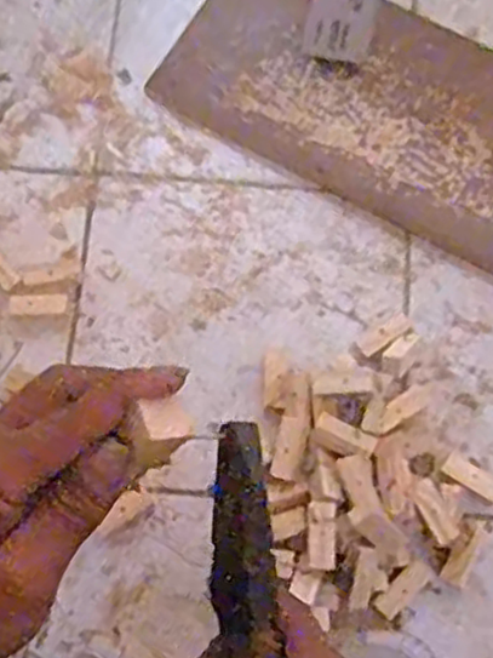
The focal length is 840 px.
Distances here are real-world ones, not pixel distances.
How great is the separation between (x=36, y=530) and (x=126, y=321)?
19.27 inches

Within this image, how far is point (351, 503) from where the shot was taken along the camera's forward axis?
66.5 cm

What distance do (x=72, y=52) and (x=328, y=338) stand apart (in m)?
0.387

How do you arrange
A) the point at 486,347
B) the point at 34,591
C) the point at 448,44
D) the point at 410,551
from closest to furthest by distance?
the point at 34,591
the point at 410,551
the point at 486,347
the point at 448,44

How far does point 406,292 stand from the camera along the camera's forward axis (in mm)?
782

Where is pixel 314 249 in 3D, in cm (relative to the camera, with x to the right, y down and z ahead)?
(6.3, -7.4, 79.3)

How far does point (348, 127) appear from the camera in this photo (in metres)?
0.811

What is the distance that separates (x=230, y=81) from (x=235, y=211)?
0.129 m

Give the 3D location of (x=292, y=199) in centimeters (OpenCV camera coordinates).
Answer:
(4.3, -12.2, 80.6)

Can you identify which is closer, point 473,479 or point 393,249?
point 473,479

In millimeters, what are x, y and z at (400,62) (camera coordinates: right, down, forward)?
(148, -256, 833)

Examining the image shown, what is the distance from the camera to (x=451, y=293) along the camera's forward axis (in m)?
0.778

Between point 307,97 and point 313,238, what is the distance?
138mm

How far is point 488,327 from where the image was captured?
76.9 cm

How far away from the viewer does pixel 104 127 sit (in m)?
0.829

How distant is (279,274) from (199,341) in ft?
0.319

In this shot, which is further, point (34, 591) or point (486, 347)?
point (486, 347)

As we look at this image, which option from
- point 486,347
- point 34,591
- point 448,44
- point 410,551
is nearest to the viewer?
point 34,591

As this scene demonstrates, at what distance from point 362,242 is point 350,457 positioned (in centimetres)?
21.5

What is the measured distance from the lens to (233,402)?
0.741 m

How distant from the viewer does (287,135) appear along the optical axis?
81.2 cm

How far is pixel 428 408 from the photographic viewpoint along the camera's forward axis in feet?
2.428

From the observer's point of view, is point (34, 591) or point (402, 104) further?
point (402, 104)
